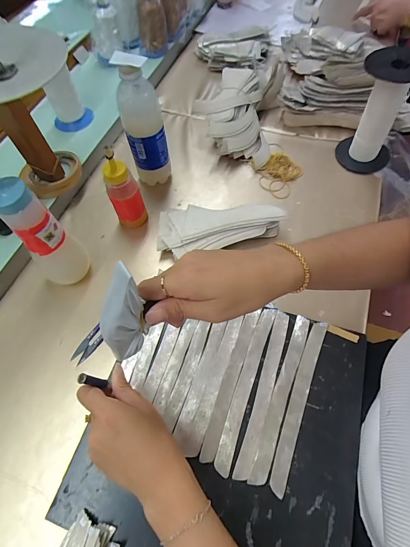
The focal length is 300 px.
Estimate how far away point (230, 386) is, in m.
0.37
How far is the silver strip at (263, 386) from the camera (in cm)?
36.7
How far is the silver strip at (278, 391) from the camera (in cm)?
36.6
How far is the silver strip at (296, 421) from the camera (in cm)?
36.1
